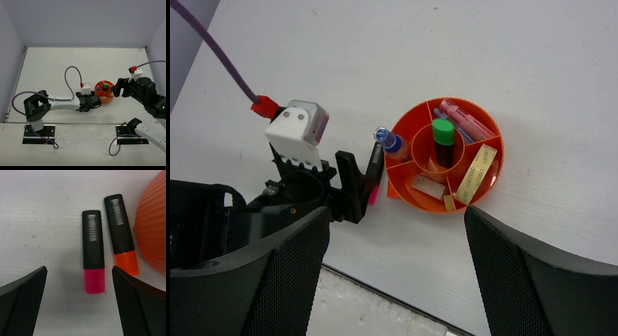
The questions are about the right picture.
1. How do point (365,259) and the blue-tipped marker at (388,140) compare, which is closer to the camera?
The blue-tipped marker at (388,140)
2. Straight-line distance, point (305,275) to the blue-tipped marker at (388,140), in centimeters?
21.3 centimeters
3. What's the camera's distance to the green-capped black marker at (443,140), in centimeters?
32.4 centimeters
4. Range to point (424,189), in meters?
0.380 meters
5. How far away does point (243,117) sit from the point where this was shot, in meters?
0.583 meters
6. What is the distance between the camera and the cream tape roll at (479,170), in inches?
11.2 inches
